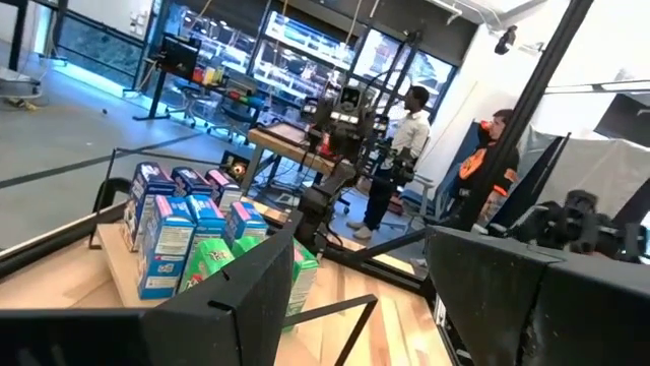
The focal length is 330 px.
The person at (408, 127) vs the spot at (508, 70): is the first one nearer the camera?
yes
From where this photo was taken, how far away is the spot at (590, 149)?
approx. 8.5 feet
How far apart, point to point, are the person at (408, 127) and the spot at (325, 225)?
approx. 7.5 feet
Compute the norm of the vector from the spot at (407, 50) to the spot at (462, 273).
approx. 15.0 feet
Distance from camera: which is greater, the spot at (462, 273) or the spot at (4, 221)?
the spot at (4, 221)
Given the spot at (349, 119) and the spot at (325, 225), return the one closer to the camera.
the spot at (349, 119)
